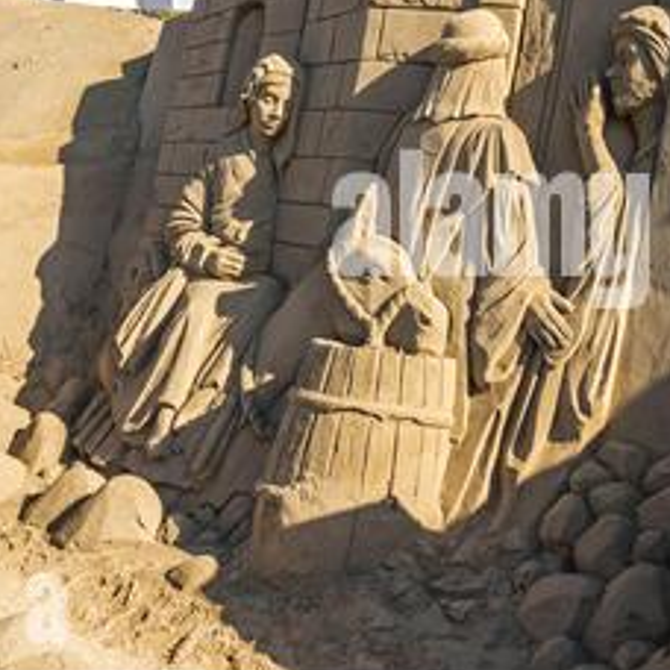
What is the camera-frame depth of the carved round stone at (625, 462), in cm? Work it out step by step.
Opposite edges: (596, 459), (649, 459)
True span across the line of sight ≈ 20.2 cm
Span in the image = 649 - 596 = 53 px
Focal length ≈ 1210 px
Distance from the camera = focal length * true span / span in the image = 1210 * 20.2 / 53 = 461.2 cm
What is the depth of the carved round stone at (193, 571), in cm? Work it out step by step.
Opposite edges: (172, 586), (217, 559)
True span across the line of sight ≈ 21.4 cm
Span in the image = sqrt((217 - 172)^2 + (586 - 559)^2) = 52 px
Distance from the camera = focal length * true span / span in the image = 1210 * 21.4 / 52 = 498.0 cm
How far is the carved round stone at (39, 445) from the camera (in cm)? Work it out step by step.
Opposite edges: (63, 419), (24, 466)
True span across the line of sight ≈ 31.4 cm
Span in the image = sqrt((63 - 24)^2 + (466 - 419)^2) = 61 px
Distance from the camera = focal length * true span / span in the image = 1210 * 31.4 / 61 = 622.9 cm
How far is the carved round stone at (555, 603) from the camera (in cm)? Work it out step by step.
Opposite edges: (518, 606), (595, 606)
True span across the line of sight ≈ 27.1 cm
Span in the image = 595 - 518 = 77 px
Distance from the camera = focal length * true span / span in the image = 1210 * 27.1 / 77 = 425.9 cm
